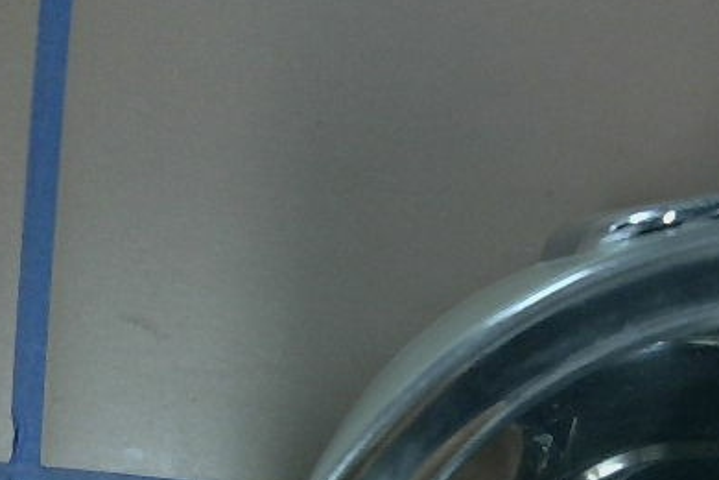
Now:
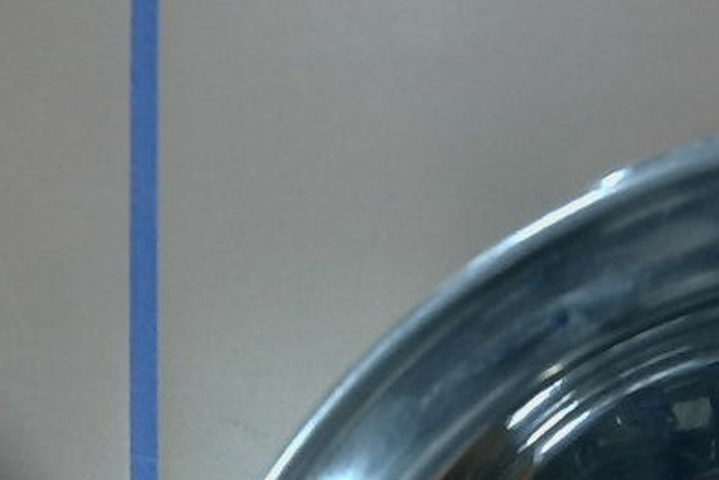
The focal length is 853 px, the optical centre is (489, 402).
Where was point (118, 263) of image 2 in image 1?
[17, 141]
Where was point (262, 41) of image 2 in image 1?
out of view
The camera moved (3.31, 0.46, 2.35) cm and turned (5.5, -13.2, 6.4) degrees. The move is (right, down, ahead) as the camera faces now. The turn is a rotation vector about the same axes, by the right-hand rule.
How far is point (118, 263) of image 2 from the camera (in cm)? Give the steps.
Match in image 1: (17, 141)
Lens distortion: small
Without the rotation = (17, 141) rotated by (-5.5, 13.2, -6.4) degrees = (237, 286)
Disparity in x = 237 − 118 = 119 px
Pixels from centre = 237 − 489 = -252 px
Depth = (focal length × move right − pixels from centre × move ahead) ÷ disparity = (853 × 3.31 − (-252) × 2.35) ÷ 119 = (2823.43 − (-592.2)) ÷ 119 = 3415.63 ÷ 119 = 28.7 cm
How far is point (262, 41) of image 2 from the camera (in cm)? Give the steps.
Match in image 1: out of view, so can't triangulate
Depth by eye ≈ 28.3 cm
